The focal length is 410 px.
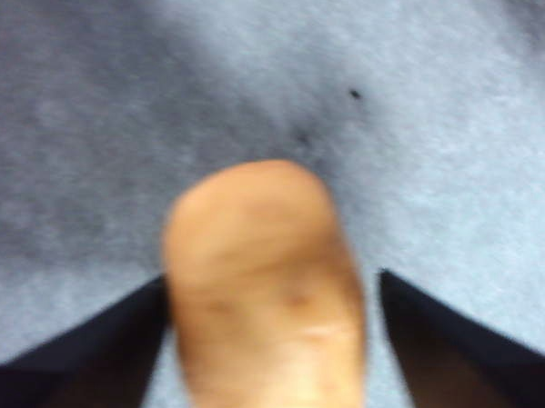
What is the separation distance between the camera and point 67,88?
134 millimetres

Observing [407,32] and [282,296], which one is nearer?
[282,296]

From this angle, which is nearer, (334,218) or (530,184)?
(334,218)

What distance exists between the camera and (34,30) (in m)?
0.130

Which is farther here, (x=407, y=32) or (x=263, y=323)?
(x=407, y=32)

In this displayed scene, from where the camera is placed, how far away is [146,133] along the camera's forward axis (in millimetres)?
140

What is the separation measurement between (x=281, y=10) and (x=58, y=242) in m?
0.109

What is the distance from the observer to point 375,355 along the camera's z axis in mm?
167

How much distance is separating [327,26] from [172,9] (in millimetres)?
53

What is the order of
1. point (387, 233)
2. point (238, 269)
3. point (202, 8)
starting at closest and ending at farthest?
1. point (238, 269)
2. point (202, 8)
3. point (387, 233)

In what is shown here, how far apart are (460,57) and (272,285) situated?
0.117 metres

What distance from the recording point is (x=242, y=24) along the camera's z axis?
0.460 ft

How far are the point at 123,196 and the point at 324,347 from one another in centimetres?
8.4

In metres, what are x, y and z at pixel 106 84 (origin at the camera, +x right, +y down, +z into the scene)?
(-0.054, -0.039, 0.136)

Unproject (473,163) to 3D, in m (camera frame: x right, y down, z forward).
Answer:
(0.079, -0.016, 0.163)

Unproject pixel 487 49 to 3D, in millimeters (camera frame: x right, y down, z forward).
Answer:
(81, -58, 156)

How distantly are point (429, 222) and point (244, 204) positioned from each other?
9.4 cm

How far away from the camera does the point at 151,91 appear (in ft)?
0.455

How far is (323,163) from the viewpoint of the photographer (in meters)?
0.152

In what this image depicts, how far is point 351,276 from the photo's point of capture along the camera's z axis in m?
0.108

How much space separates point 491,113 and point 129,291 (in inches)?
5.95

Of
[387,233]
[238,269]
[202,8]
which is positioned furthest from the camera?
[387,233]

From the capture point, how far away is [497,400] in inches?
2.97
